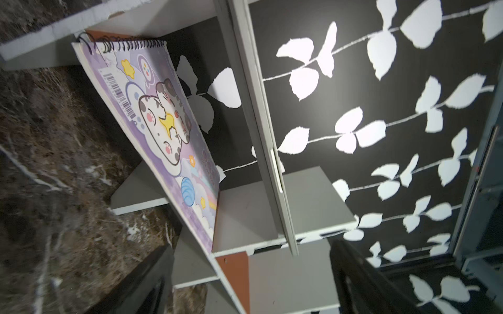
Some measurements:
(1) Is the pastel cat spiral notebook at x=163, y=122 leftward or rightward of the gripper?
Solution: left
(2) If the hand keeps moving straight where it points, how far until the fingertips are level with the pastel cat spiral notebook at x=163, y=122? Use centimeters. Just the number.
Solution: 16.7
